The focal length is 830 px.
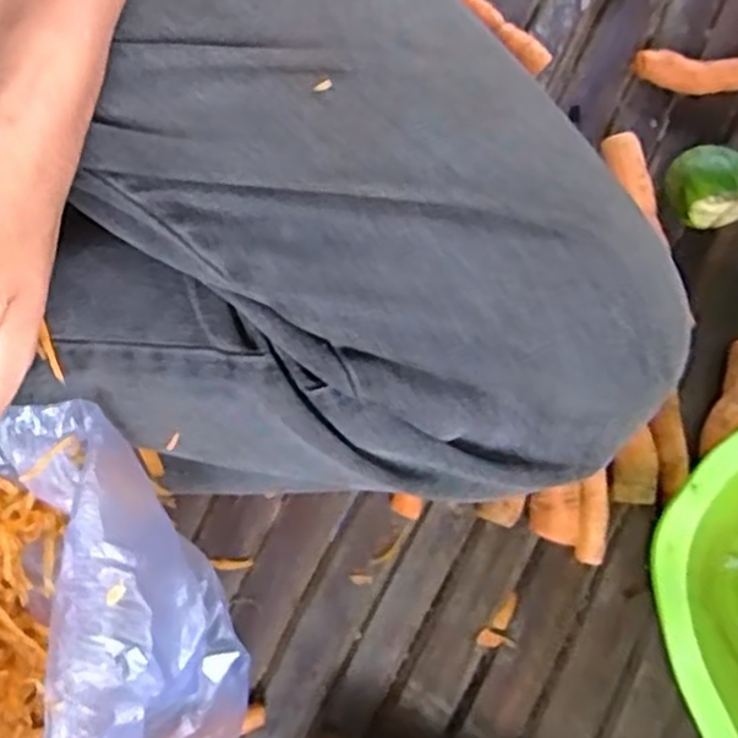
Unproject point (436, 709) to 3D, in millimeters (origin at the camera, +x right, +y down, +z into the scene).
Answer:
(22, 147, 416)

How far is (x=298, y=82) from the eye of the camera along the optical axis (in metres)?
0.262

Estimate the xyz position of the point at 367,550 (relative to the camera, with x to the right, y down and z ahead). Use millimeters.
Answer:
(-7, 81, 415)

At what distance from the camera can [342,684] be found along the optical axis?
41.1 cm

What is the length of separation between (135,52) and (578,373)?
175 millimetres

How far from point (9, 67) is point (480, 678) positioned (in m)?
0.340

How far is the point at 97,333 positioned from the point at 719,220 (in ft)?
1.022

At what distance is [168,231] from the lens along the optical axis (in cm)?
26.3

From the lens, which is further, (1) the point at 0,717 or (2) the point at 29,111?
(1) the point at 0,717

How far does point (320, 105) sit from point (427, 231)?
53 millimetres

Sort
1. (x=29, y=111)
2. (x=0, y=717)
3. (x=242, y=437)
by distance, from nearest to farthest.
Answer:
1. (x=29, y=111)
2. (x=242, y=437)
3. (x=0, y=717)

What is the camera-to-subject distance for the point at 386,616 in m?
0.418

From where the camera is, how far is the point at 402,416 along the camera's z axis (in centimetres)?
27.2

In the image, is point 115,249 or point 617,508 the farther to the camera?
point 617,508

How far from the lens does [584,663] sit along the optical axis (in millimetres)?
439

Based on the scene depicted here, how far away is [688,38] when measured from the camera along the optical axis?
474 millimetres

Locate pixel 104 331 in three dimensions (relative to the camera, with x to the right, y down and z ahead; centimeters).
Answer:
(-9.4, -1.3, 28.0)

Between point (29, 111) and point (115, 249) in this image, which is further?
point (115, 249)

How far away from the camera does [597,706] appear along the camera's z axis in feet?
1.437

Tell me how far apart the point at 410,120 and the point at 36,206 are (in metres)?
0.121

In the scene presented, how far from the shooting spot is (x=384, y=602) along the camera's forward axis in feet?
1.372

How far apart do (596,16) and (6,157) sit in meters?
0.369

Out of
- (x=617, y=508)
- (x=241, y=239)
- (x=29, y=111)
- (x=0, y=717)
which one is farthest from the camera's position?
(x=617, y=508)
